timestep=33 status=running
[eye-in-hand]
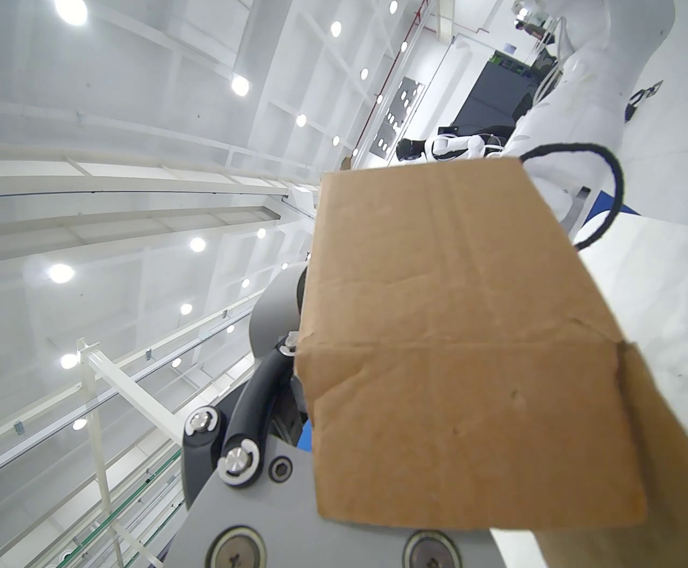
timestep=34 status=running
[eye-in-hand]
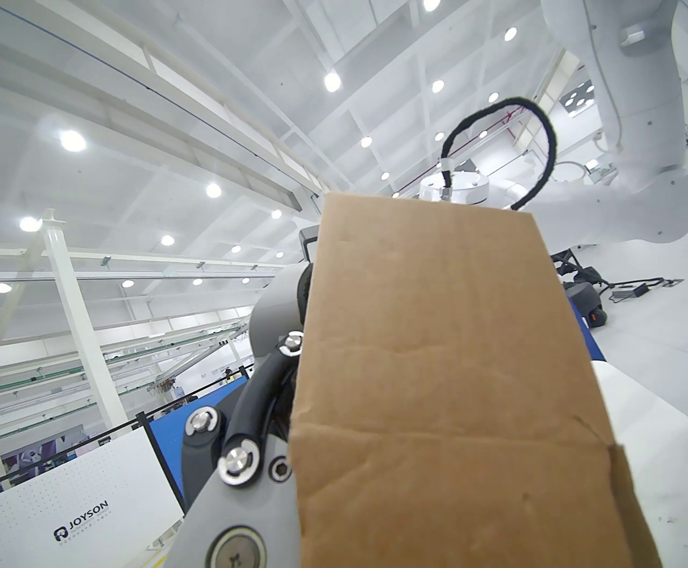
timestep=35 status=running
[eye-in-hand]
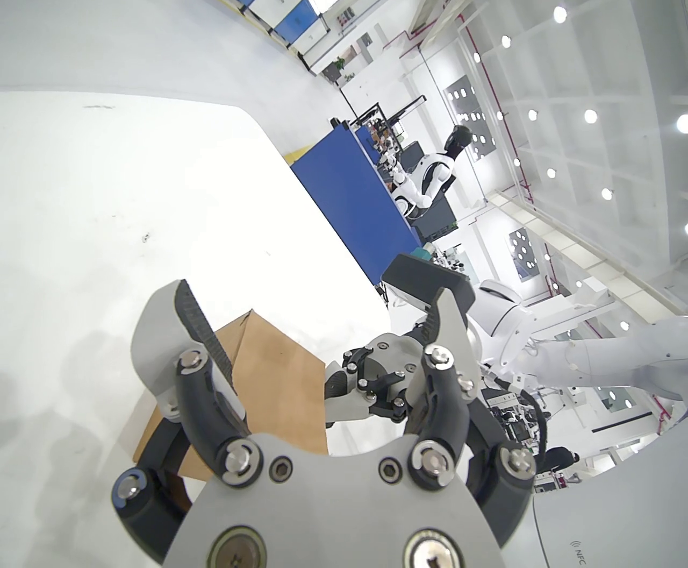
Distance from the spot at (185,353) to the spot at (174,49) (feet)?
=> Close to 8.9 feet.
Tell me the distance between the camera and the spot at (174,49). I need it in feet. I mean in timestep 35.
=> Maybe 5.8 feet.
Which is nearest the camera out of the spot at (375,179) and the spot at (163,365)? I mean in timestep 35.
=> Looks like the spot at (163,365).
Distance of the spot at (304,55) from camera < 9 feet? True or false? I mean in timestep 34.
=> False.
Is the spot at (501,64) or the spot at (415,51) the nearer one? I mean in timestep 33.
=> It's the spot at (501,64).
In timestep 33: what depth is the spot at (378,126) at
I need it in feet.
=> That's 23.9 feet.
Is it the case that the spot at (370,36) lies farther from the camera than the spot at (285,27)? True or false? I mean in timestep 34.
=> True.
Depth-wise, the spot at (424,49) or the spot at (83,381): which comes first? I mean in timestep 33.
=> the spot at (83,381)
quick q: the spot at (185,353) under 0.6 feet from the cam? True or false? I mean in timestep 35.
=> True.
